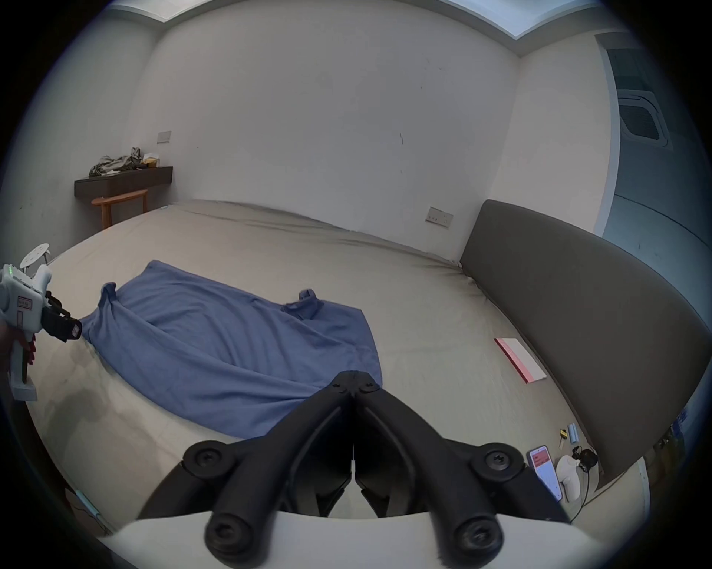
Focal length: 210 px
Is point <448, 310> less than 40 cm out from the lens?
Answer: Nope
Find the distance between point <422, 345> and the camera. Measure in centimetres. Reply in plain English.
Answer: Looking through the camera, point <422, 345> is about 51.2 cm away.
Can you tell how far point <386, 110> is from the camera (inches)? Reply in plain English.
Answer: Relative to the camera, point <386, 110> sits at a depth of 37.2 in.
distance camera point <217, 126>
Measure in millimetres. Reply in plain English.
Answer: From the lens, point <217, 126> is about 938 mm away.
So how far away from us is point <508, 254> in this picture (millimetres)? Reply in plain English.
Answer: Along the camera's viewing axis, point <508, 254> is 869 mm out.
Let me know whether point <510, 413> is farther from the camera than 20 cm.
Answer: Yep
